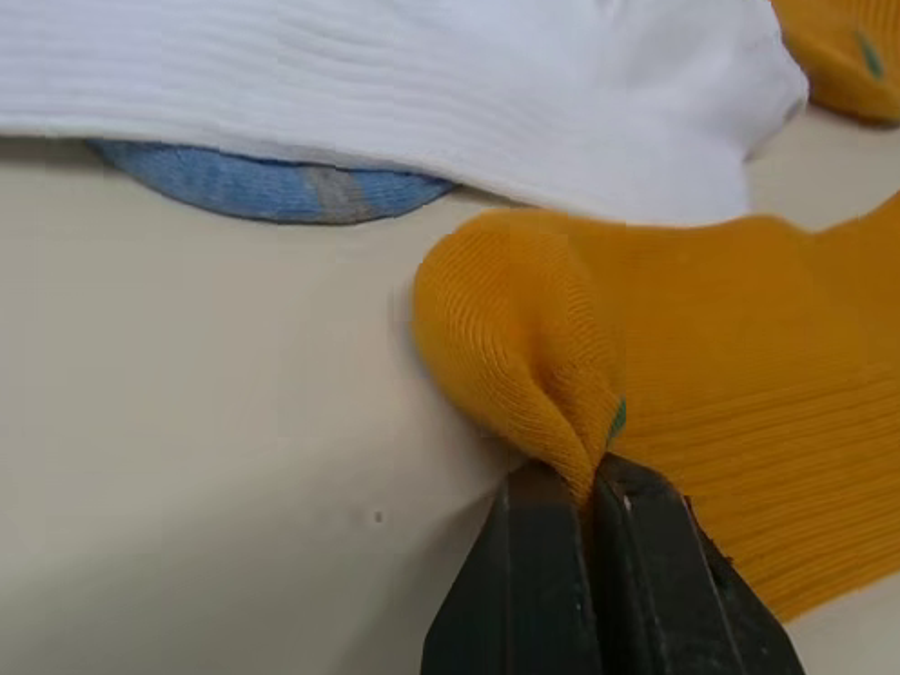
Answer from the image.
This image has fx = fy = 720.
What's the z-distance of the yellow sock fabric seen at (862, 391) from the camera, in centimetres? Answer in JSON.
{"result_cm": 12.7}

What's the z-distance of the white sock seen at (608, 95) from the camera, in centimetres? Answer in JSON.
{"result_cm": 16.6}

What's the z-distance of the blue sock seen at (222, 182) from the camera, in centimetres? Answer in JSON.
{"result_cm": 11.2}

